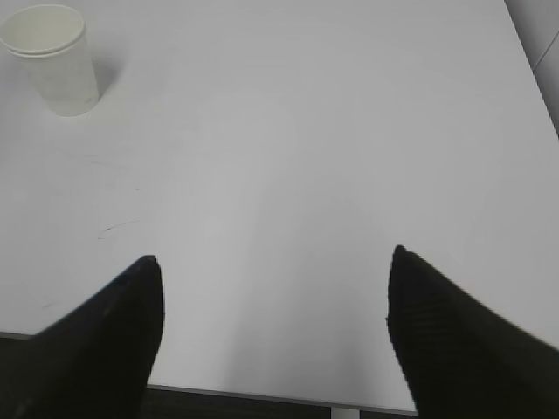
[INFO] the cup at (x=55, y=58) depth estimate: 39 cm
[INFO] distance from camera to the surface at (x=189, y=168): 42 cm
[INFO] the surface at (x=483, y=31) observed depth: 57 cm
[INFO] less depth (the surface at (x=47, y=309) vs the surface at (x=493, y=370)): The surface at (x=493, y=370)
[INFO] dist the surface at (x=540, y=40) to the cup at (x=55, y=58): 57 cm
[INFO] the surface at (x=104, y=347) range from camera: 8 cm
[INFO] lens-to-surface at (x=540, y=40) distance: 56 cm
